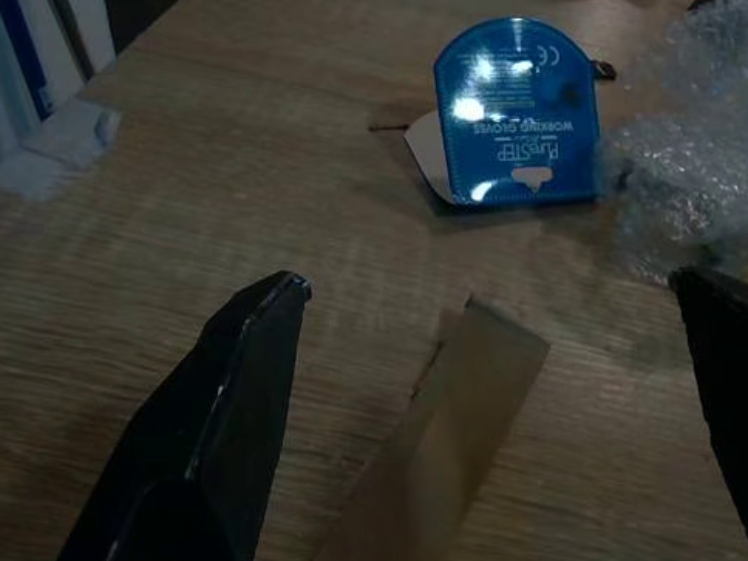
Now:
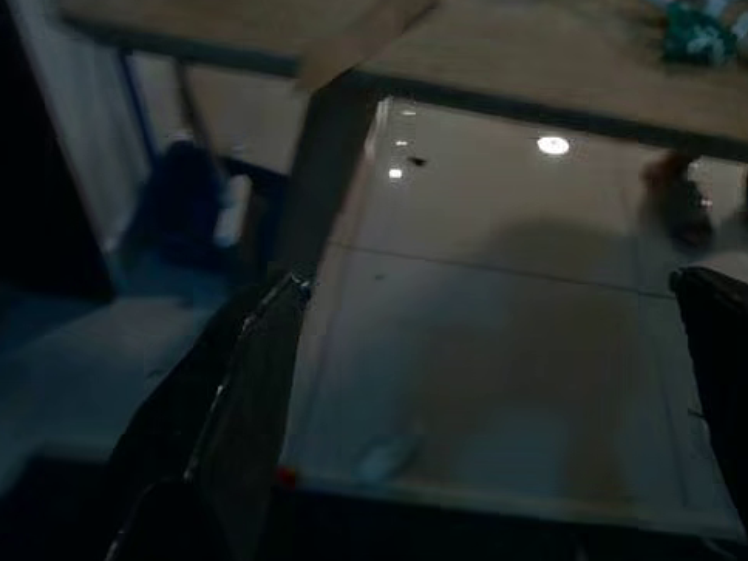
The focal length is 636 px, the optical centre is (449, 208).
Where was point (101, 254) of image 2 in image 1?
hidden
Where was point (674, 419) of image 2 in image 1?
out of view
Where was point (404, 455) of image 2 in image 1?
out of view
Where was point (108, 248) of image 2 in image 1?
hidden
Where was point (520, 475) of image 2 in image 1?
out of view
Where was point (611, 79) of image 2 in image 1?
out of view
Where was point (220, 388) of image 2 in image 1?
on the gripper
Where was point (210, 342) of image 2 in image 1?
on the gripper
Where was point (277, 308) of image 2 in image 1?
on the gripper
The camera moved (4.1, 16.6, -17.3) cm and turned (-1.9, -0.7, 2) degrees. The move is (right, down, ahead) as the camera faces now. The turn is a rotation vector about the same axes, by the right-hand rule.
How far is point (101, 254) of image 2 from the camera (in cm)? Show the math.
Match in image 1: hidden, so can't triangulate
Estimated depth: about 93.5 cm
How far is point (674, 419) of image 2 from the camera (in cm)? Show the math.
Match in image 1: out of view, so can't triangulate
Estimated depth: about 99.7 cm
